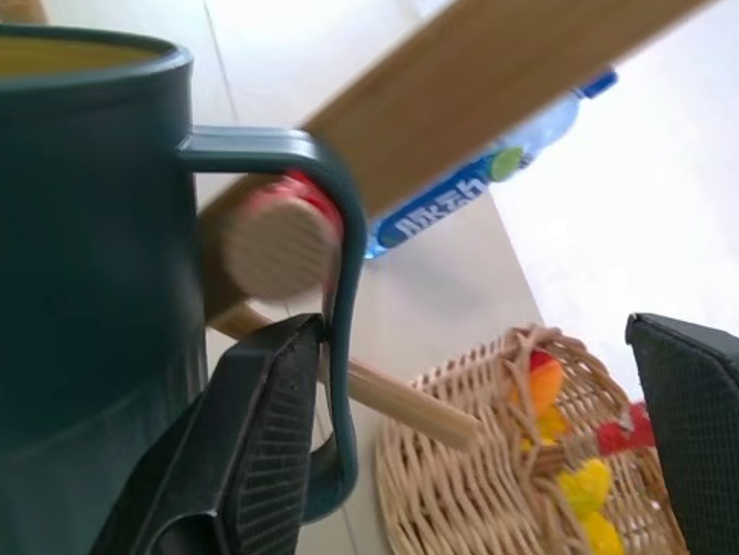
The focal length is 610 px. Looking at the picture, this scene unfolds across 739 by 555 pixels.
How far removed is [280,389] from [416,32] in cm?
6.1

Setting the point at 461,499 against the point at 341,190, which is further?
the point at 461,499

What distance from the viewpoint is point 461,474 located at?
25.4cm

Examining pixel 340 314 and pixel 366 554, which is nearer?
pixel 340 314

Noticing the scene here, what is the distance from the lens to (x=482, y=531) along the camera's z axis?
247 millimetres

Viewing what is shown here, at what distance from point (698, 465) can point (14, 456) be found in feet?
0.289

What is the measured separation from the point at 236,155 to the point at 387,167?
0.030 metres

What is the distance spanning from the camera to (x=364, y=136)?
0.106 m

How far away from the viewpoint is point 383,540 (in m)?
0.273

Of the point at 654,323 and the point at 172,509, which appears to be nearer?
the point at 172,509

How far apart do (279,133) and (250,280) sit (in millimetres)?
28

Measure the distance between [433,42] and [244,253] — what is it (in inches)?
1.87

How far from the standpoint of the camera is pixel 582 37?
0.302 ft

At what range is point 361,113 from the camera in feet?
0.343

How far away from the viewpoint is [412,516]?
0.859ft

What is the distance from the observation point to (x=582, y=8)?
9.0cm

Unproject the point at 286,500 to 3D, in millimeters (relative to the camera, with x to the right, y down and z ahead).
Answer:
(-11, 29, 77)

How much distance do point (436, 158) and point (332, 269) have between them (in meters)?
0.027

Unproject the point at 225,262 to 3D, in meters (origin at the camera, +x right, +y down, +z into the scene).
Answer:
(-0.026, -0.003, 0.110)

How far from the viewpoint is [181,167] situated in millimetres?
87

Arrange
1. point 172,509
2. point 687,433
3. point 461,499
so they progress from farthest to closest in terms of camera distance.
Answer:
point 461,499 → point 687,433 → point 172,509

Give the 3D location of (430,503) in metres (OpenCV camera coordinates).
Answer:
(0.026, 0.098, 0.257)

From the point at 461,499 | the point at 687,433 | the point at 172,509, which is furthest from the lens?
the point at 461,499
